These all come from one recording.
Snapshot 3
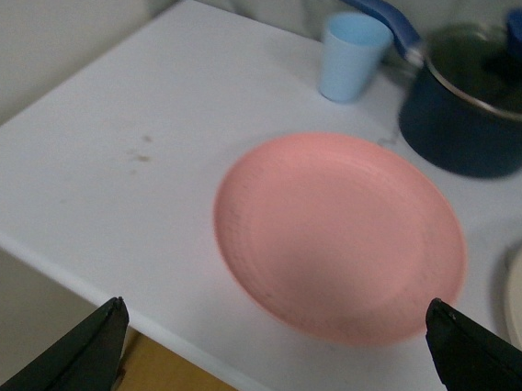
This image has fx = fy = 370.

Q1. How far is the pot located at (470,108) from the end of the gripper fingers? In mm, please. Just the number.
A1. 368

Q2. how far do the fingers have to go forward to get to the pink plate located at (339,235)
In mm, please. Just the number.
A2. 232

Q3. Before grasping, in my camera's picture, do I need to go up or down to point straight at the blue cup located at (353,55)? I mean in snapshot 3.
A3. up

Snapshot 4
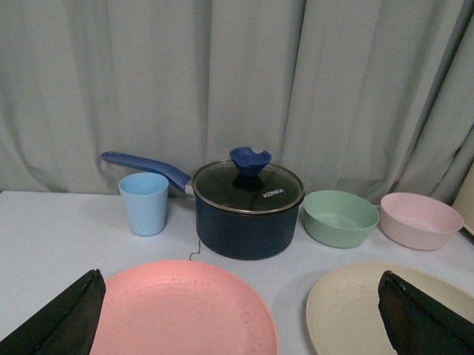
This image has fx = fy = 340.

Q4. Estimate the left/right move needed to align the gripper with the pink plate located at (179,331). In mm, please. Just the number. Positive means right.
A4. -37

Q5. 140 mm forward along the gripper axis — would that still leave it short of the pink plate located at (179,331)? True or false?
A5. True.

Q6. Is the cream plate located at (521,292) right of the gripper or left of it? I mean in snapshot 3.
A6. right

